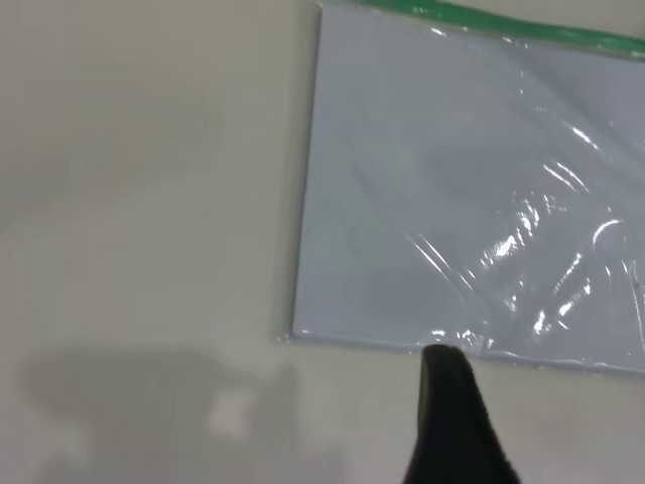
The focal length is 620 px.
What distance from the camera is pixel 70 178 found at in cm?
34.7

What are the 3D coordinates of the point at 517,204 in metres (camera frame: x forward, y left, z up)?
(0.395, -0.120, 0.029)

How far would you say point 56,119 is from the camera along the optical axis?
0.351 meters

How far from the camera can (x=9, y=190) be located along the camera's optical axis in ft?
1.109

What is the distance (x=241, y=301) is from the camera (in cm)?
35.7

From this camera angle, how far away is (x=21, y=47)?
0.354 meters

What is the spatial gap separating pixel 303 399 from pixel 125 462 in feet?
0.327

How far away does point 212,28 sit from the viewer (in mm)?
382

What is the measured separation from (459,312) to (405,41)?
0.574 ft

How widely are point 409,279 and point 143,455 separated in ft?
0.592

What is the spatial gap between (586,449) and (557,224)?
0.142m

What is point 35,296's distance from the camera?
1.087 feet

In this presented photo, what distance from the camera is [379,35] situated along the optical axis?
0.393 meters

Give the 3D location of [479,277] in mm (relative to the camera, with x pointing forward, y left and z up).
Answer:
(387, -94, -18)

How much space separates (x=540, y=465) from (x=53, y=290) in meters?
0.301

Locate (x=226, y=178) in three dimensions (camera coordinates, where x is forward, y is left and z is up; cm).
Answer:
(36.9, 6.2, 4.2)

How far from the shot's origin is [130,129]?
0.360 meters

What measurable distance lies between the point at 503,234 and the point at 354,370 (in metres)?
0.128
